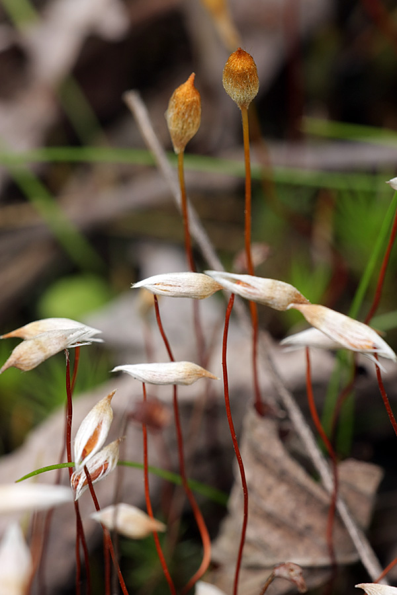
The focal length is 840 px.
Estimate the distance that separates the thin stalk @ (249, 256) and the twig @ (263, 342). [centimeters] Answer in a sentence.
Going straight from the thin stalk @ (249, 256) to the twig @ (263, 342) covers 1.2cm.
How far away does the pointed white calyptra @ (166, 372) sit from the point where this was shot in centimeters? Answer in a sentence.
The pointed white calyptra @ (166, 372) lies at roughly 5.8cm from the camera.
